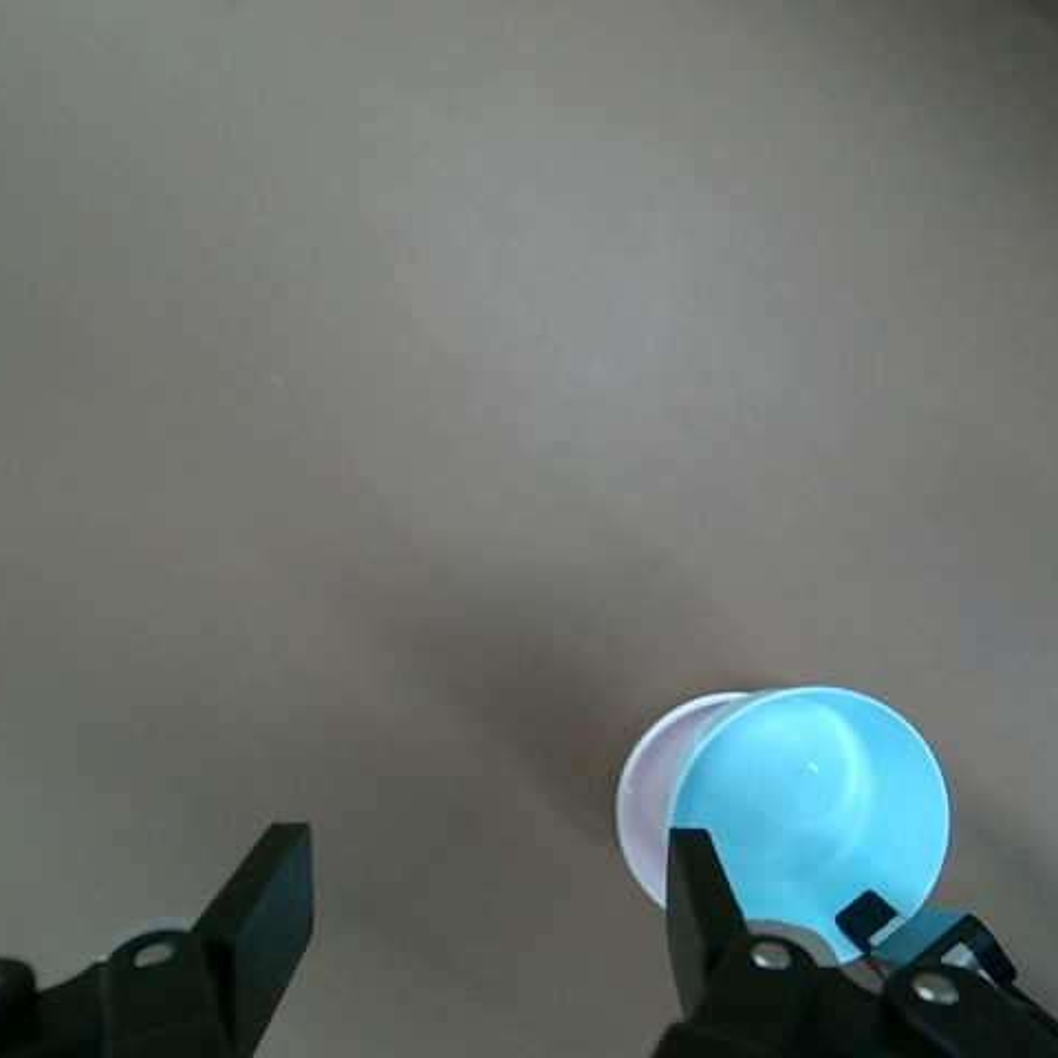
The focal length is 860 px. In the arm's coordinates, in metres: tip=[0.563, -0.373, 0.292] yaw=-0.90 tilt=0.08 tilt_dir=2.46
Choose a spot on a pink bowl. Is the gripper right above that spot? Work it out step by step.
Pink bowl: pixel (657, 781)
Spot straight below the gripper: (568, 596)
Gap right in the picture ≈ 0.046 m
Gap up in the picture ≈ -0.094 m
Picture right, in the arm's axes = (cos(yaw), sin(yaw)) = (cos(-0.90), sin(-0.90)) = (0.622, -0.783)
Picture up, in the arm's axes = (-sin(yaw), cos(yaw)) = (0.783, 0.622)
Move = gap right * picture right + gap up * picture up = 0.046 * (0.622, -0.783) + (-0.094) * (0.783, 0.622) = (-0.045, -0.094) m
Goal = tip + move = (0.563, -0.373) + (-0.045, -0.094) = (0.518, -0.467) m
Length of the move = sqrt((-0.045)^2 + (-0.094)^2) = 0.104 m
Lined up (within 0.02 m)? 0.104 >= 0.02, so no
